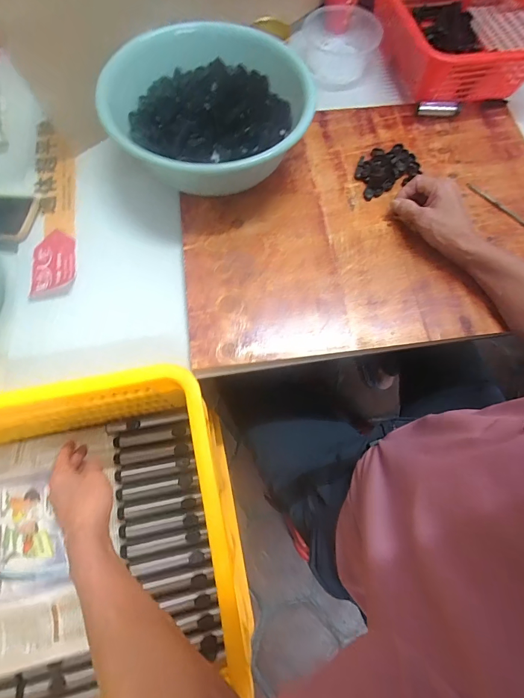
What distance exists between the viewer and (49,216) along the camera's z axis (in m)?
0.529

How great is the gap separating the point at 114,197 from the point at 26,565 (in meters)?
0.561

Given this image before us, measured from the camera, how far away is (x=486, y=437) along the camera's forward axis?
286 millimetres

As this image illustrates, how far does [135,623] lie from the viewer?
298 mm

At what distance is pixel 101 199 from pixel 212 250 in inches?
7.39

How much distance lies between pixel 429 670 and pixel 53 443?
1.900 feet

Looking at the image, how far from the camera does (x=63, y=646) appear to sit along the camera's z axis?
0.478m

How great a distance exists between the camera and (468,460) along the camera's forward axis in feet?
0.927

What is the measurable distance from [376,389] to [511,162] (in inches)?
26.46

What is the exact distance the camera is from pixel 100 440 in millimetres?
575

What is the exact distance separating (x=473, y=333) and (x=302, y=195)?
1.084 ft

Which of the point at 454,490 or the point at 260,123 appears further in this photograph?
the point at 260,123

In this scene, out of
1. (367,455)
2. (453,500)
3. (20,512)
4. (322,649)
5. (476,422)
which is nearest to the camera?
(453,500)

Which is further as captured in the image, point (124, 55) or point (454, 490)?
point (124, 55)

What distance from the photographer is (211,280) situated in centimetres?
48.1

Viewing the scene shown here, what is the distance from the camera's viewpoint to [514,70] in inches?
22.25

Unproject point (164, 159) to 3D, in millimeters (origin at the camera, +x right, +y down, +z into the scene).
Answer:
(-125, -242, 431)

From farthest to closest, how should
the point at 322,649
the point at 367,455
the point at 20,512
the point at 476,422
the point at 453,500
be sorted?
the point at 322,649
the point at 20,512
the point at 367,455
the point at 476,422
the point at 453,500

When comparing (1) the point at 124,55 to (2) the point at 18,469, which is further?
(2) the point at 18,469

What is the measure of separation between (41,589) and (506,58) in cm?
107.5

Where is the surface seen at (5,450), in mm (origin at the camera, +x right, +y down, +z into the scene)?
(-421, 168, 555)

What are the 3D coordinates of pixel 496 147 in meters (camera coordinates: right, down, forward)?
(0.412, -0.355, 0.594)

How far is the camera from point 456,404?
621mm
